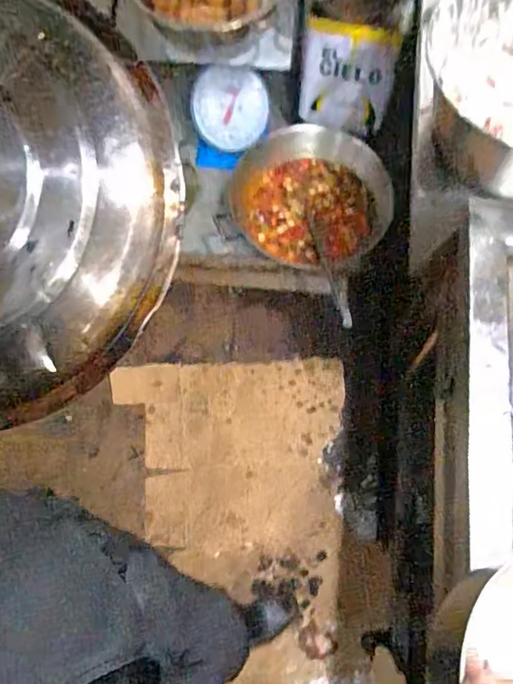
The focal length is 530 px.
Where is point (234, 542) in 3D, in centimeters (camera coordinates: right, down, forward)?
(-5.9, 55.0, 135.1)

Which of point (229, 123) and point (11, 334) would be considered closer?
point (11, 334)

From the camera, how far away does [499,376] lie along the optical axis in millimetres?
766

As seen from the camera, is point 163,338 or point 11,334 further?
point 163,338

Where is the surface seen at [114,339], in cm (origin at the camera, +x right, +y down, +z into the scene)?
(-14.7, 0.6, 56.3)

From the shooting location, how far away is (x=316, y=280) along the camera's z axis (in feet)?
5.619

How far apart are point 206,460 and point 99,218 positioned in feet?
3.396

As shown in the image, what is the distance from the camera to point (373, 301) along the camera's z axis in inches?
62.67

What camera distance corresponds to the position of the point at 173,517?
1.396 metres

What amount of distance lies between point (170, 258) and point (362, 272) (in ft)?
3.663

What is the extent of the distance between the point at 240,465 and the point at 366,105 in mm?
1054

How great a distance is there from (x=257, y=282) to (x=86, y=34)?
117.3cm

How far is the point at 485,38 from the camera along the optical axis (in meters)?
0.974

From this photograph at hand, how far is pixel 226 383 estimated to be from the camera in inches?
61.71

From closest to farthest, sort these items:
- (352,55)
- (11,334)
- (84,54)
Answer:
(11,334) → (84,54) → (352,55)

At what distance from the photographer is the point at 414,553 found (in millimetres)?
1304

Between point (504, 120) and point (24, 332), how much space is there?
0.793 m

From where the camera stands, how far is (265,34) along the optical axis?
143.5 centimetres

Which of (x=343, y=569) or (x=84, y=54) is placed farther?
(x=343, y=569)

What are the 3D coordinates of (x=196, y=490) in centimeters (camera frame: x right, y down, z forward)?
(-16.8, 43.1, 143.6)

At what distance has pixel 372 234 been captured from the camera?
156.6 centimetres

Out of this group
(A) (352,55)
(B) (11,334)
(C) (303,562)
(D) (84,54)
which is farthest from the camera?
(A) (352,55)

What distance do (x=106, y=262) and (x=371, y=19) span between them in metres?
1.136
